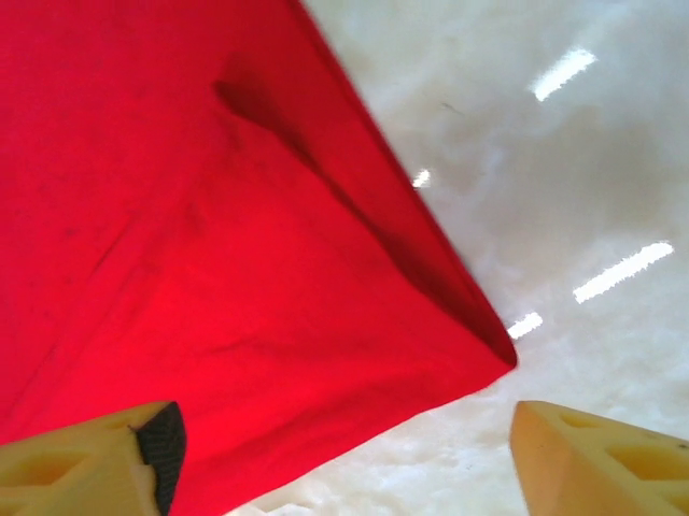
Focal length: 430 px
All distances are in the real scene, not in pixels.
Query: Could you work out the distance between the point at [118, 30] and the point at [33, 130]?
Result: 0.063 metres.
Query: Need the closer of the point at [328, 335] and the point at [140, 500] to the camera.
Result: The point at [140, 500].
Query: Taking depth into account, what's the distance between the point at [328, 335] and the point at [140, 500]?
Result: 0.097 metres.
Query: Camera-to-point at [118, 30] range?
Result: 0.156 metres.
